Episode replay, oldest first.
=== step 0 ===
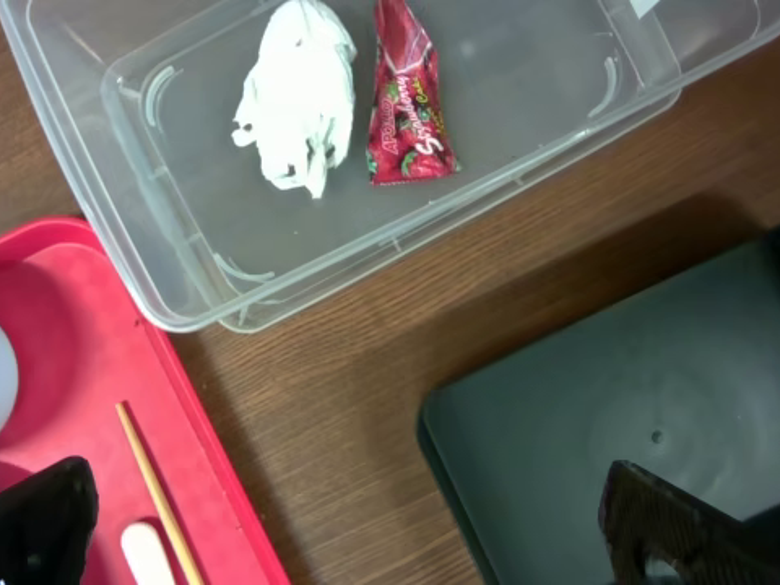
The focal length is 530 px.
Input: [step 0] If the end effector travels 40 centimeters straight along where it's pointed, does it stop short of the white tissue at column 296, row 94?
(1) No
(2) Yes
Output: 1
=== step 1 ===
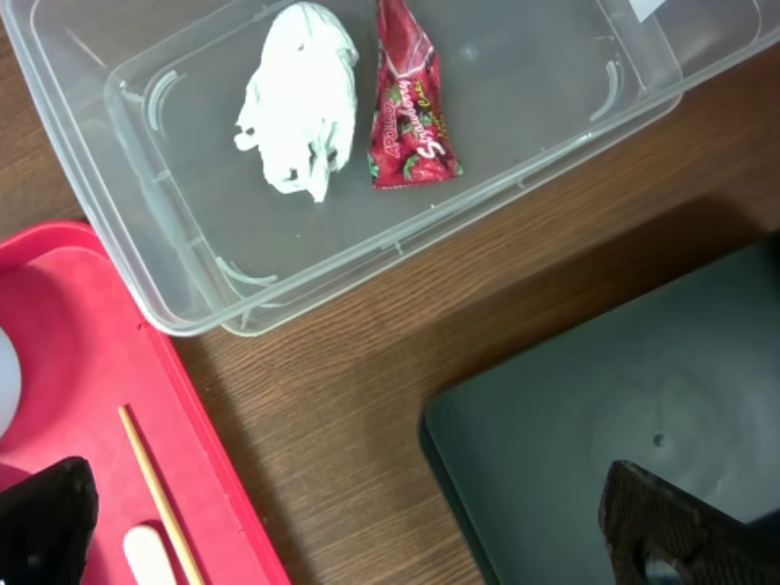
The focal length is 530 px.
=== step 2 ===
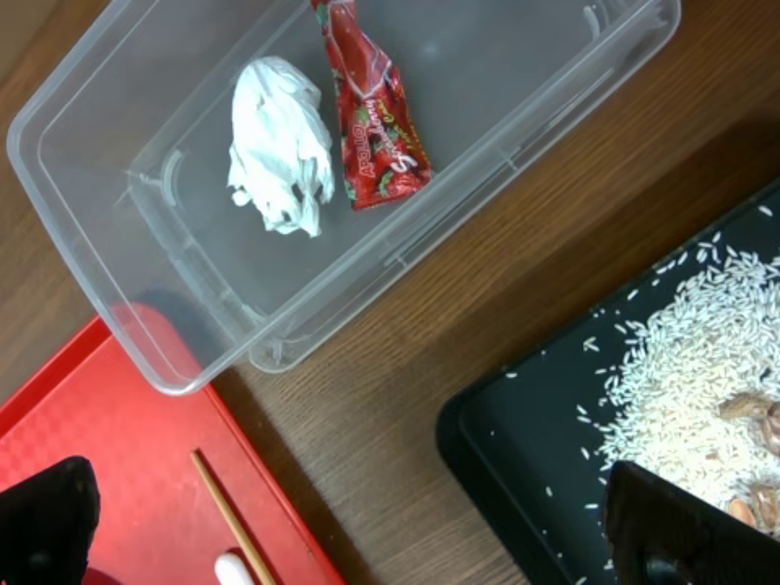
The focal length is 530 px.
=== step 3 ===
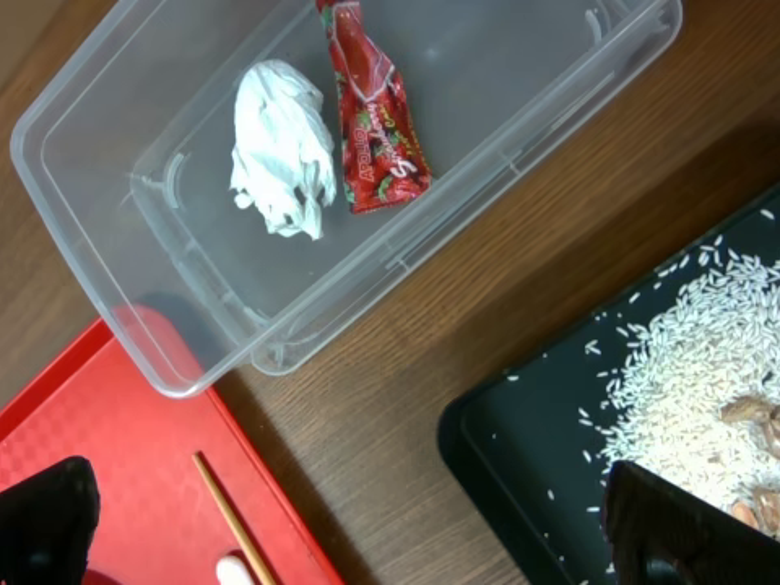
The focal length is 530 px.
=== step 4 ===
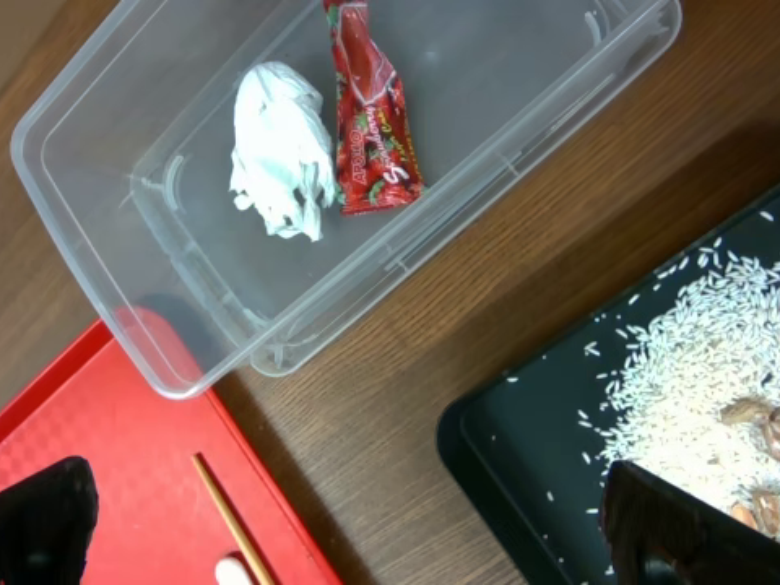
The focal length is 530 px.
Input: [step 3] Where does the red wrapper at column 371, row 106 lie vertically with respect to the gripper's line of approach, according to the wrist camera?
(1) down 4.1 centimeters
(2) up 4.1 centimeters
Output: 2
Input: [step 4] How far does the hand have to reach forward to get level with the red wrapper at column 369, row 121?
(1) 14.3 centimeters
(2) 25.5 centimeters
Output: 2
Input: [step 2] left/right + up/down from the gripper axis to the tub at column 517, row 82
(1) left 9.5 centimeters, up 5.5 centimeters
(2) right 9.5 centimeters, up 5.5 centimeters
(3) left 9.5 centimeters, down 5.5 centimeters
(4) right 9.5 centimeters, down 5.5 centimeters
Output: 2
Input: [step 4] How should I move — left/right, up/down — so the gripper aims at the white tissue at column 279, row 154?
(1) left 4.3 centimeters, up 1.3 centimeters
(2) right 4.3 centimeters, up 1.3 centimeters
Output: 1
